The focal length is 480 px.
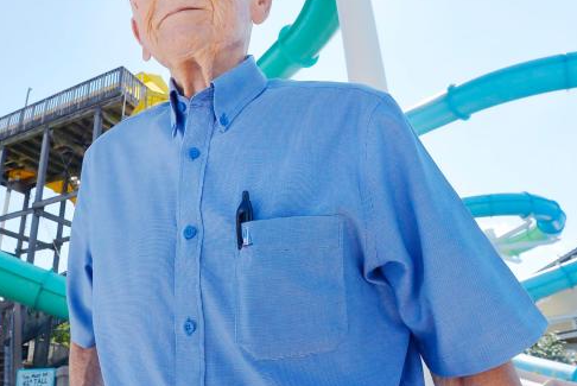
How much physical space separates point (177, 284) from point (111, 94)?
1226 centimetres

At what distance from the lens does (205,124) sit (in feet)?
3.65

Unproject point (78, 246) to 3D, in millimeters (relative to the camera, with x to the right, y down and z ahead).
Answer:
(-624, 157, 1319)

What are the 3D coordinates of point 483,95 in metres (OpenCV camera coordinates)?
(3.07, -1.59, 8.51)

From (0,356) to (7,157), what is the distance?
21.1 ft

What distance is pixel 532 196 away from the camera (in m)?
13.8

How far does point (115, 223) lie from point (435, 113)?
27.4ft

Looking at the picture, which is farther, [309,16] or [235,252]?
[309,16]

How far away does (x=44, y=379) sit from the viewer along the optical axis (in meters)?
8.82

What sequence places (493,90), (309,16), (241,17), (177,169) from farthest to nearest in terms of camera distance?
(493,90) → (309,16) → (241,17) → (177,169)

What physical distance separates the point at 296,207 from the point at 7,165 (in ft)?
52.5

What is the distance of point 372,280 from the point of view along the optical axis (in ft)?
3.17

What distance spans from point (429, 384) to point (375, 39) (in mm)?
2622

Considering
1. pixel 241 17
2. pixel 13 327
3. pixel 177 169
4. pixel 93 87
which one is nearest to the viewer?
pixel 177 169

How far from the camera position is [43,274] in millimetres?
8123

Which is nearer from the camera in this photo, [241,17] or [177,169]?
[177,169]

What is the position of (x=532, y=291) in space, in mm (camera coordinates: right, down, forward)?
(5604, 2348, 12492)

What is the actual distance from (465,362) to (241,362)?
0.39m

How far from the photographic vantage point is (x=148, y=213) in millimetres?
1070

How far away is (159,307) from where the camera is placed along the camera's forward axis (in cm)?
98

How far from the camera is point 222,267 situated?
0.94 m

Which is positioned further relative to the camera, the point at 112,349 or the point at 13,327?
the point at 13,327

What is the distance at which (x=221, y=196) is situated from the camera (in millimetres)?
997
